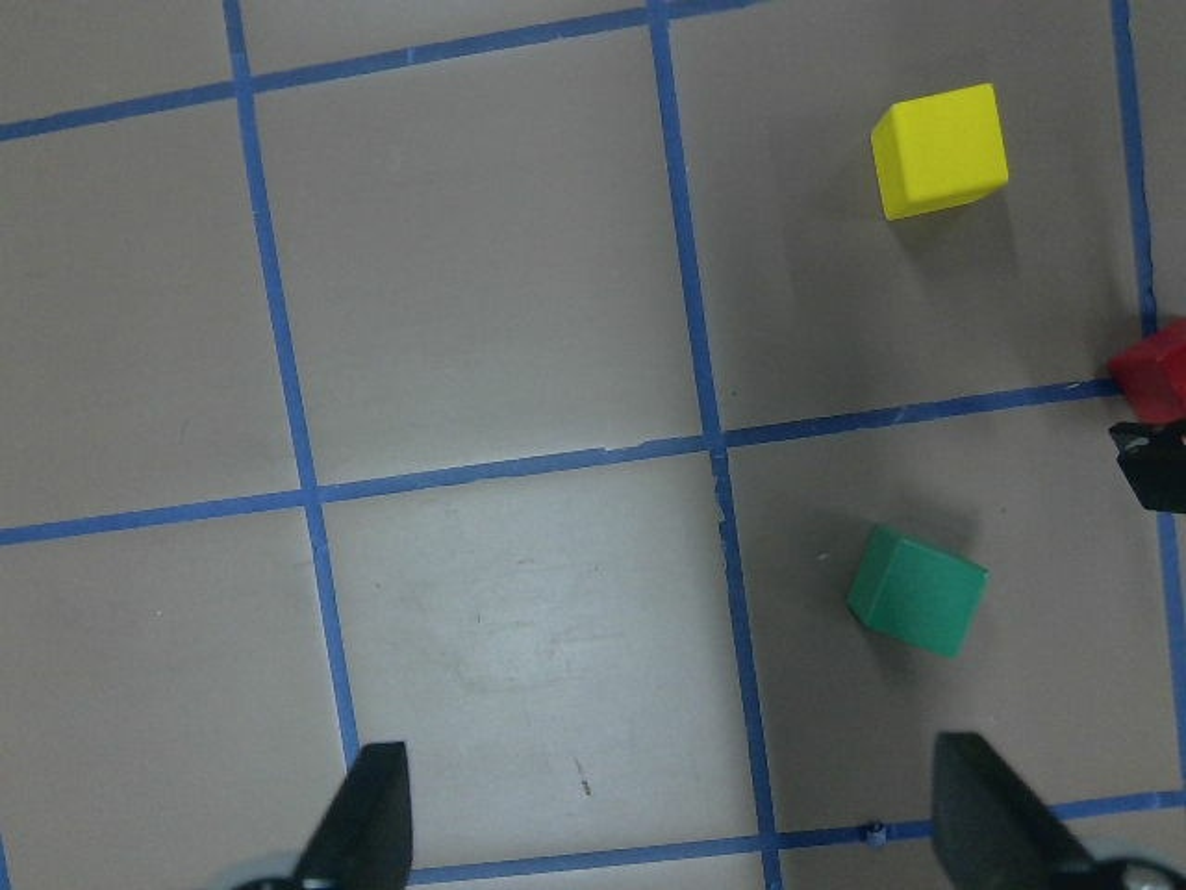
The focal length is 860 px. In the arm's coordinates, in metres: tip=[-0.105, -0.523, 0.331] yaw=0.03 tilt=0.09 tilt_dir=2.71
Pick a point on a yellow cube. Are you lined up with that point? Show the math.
Yellow cube: pixel (936, 143)
Spot straight below the gripper: (665, 508)
Error right in the picture ~ 0.134 m
Error up in the picture ~ 0.188 m
Picture right, in the arm's axes = (cos(yaw), sin(yaw)) = (cos(0.03), sin(0.03)) = (1.000, 0.030)
Picture up, in the arm's axes = (-sin(yaw), cos(yaw)) = (-0.030, 1.000)
Move = error right * picture right + error up * picture up = 0.134 * (1.000, 0.030) + 0.188 * (-0.030, 1.000) = (0.128, 0.192) m
Target = tip + move = (-0.105, -0.523) + (0.128, 0.192) = (0.023, -0.331) m
Distance to move = sqrt(0.128**2 + 0.192**2) = 0.231 m
Lined up (within 0.02 m)? 0.231 >= 0.02, so no
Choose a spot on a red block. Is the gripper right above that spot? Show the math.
Red block: pixel (1151, 369)
Spot straight below the gripper: (665, 508)
Error right in the picture ~ 0.244 m
Error up in the picture ~ 0.077 m
Picture right, in the arm's axes = (cos(yaw), sin(yaw)) = (cos(0.03), sin(0.03)) = (1.000, 0.030)
Picture up, in the arm's axes = (-sin(yaw), cos(yaw)) = (-0.030, 1.000)
Move = error right * picture right + error up * picture up = 0.244 * (1.000, 0.030) + 0.077 * (-0.030, 1.000) = (0.242, 0.084) m
Target = tip + move = (-0.105, -0.523) + (0.242, 0.084) = (0.137, -0.439) m
Distance to move = sqrt(0.242**2 + 0.084**2) = 0.256 m
Lined up (within 0.02 m)? 0.256 >= 0.02, so no
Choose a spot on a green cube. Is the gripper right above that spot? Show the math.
Green cube: pixel (916, 594)
Spot straight below the gripper: (665, 508)
Error right in the picture ~ 0.130 m
Error up in the picture ~ -0.038 m
Picture right, in the arm's axes = (cos(yaw), sin(yaw)) = (cos(0.03), sin(0.03)) = (1.000, 0.030)
Picture up, in the arm's axes = (-sin(yaw), cos(yaw)) = (-0.030, 1.000)
Move = error right * picture right + error up * picture up = 0.130 * (1.000, 0.030) + (-0.038) * (-0.030, 1.000) = (0.131, -0.034) m
Target = tip + move = (-0.105, -0.523) + (0.131, -0.034) = (0.026, -0.557) m
Distance to move = sqrt(0.131**2 + (-0.034)**2) = 0.135 m
Lined up (within 0.02 m)? 0.135 >= 0.02, so no
